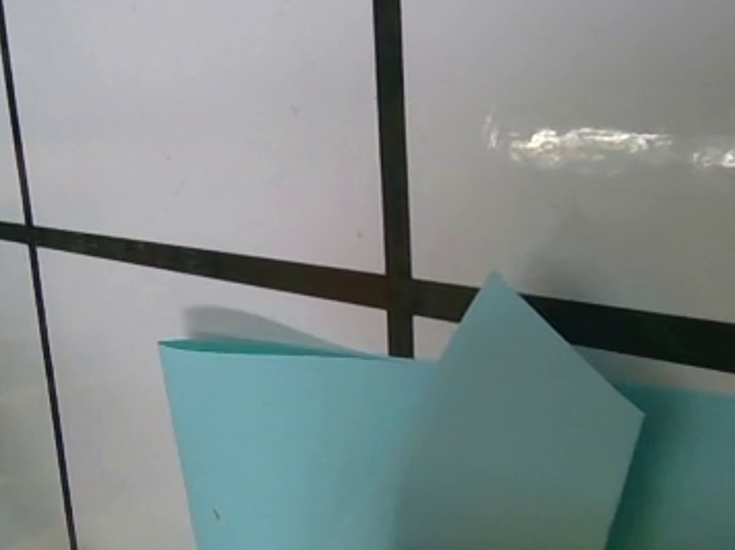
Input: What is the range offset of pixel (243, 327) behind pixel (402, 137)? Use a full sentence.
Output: From the camera, pixel (243, 327) is more distant than pixel (402, 137) by 27 mm.
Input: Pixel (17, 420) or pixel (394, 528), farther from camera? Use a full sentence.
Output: Between pixel (17, 420) and pixel (394, 528), the one lying at greater depth is pixel (17, 420).
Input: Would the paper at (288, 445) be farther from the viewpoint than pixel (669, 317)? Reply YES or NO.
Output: YES
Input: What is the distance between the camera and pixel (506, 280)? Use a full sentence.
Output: The depth of pixel (506, 280) is 78 mm.
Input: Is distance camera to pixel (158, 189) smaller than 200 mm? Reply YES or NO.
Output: YES
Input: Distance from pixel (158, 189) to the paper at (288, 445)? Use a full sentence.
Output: A string stretched from the paper at (288, 445) to pixel (158, 189) would measure 44 mm.
